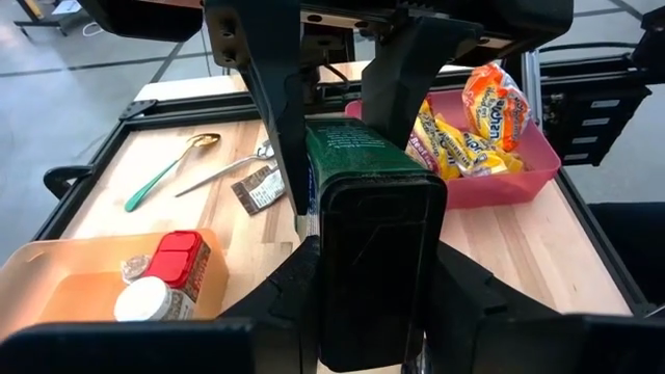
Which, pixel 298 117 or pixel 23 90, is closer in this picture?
pixel 298 117

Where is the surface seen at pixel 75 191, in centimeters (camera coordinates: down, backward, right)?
(0.3, -54.6, -42.6)

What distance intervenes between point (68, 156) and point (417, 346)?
284.2 centimetres

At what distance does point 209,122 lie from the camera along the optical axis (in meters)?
0.654

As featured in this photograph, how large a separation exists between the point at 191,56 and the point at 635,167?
10.616 ft

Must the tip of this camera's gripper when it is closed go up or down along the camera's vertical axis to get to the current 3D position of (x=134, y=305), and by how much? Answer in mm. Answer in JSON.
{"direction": "down", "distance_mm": 82}

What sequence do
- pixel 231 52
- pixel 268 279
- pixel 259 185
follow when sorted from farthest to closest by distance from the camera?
pixel 259 185
pixel 231 52
pixel 268 279

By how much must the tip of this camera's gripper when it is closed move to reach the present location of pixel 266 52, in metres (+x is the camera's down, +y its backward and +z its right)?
(-0.065, -0.002, -0.033)

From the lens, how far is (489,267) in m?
0.390

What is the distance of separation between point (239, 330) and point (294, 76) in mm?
98

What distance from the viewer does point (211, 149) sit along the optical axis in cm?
60.3

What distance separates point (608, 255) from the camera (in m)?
0.382

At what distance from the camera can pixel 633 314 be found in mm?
337

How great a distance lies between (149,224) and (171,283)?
0.674ft

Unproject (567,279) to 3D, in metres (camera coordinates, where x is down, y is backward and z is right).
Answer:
(0.100, -0.369, 0.257)

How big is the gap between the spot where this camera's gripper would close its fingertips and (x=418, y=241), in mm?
32

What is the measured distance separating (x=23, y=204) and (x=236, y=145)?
7.241ft

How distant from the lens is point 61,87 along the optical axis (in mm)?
2918

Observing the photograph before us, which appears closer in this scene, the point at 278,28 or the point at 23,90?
the point at 278,28

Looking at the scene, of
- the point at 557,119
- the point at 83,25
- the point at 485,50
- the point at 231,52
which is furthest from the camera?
the point at 83,25

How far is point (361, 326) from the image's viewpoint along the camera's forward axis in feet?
0.283

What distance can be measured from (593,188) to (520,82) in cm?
124.6

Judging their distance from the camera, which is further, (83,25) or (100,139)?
(83,25)

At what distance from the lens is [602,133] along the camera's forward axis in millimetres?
639

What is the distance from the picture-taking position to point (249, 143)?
1.967 feet

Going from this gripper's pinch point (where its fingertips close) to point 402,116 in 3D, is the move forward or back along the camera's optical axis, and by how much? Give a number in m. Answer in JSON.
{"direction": "forward", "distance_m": 0.023}

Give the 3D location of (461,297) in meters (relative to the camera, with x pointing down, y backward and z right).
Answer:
(0.021, -0.067, 0.025)
